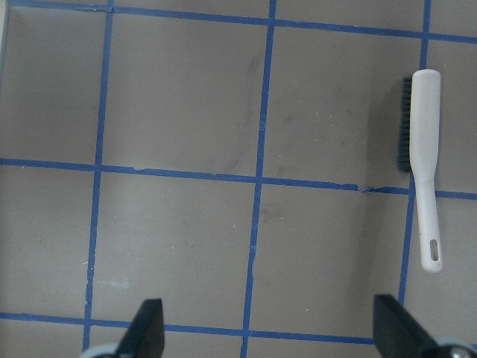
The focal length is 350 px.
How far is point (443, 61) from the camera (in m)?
0.521
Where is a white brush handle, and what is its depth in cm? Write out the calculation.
Position in the image: (426, 80)
Endpoints: (424, 70), (426, 269)
Span in pixels = sqrt((426 - 424)^2 + (269 - 70)^2) = 199 px
Physical span: about 26.8 cm
Distance = focal length * physical span / span in pixels = 350 * 26.8 / 199 = 47.1 cm
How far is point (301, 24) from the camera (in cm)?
51.6
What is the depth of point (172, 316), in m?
0.532
